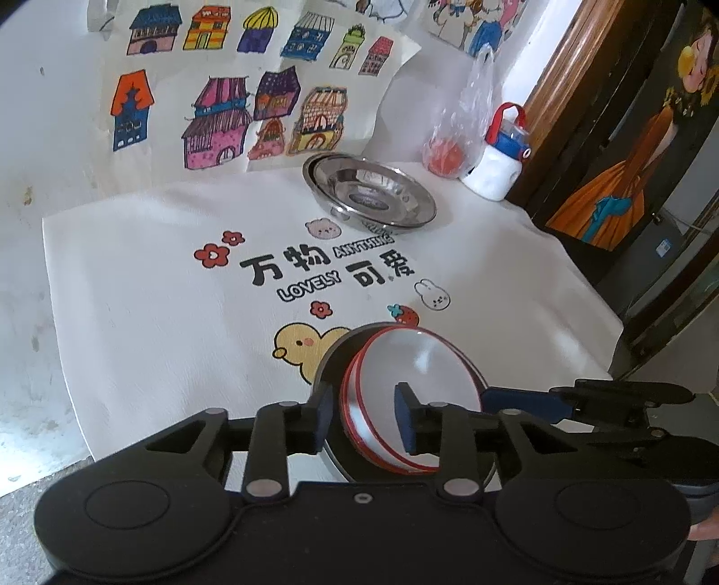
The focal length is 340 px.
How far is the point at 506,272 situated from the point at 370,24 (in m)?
0.386

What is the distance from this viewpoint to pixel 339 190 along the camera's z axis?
40.0 cm

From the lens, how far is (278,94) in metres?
0.321

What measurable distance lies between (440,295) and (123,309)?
30.4 centimetres

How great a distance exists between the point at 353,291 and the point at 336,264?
3.6cm

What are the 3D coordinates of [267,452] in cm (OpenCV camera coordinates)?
(-2.2, 3.3, 7.2)

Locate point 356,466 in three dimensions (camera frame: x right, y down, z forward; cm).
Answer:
(-0.3, 7.8, 15.5)

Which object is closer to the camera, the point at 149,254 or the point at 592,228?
the point at 149,254

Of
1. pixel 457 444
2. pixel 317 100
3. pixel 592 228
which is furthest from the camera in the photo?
pixel 592 228

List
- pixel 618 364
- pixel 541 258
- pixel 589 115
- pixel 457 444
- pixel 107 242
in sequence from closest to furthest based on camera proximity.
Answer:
pixel 457 444
pixel 107 242
pixel 541 258
pixel 589 115
pixel 618 364

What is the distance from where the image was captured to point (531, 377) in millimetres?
328

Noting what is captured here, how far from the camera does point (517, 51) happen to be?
0.501 meters

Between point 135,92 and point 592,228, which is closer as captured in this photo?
point 135,92

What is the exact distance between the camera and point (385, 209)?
0.415 m

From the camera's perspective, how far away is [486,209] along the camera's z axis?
578mm

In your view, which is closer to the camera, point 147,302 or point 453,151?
point 147,302

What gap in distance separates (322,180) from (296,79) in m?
0.133

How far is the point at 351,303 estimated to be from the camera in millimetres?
302

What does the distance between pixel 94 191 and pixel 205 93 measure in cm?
15.3

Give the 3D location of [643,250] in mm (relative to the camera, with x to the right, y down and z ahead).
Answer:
(1517, -320, 1323)

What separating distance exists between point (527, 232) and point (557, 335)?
0.264m

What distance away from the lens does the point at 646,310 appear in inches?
71.64

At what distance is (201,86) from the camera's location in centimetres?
25.4
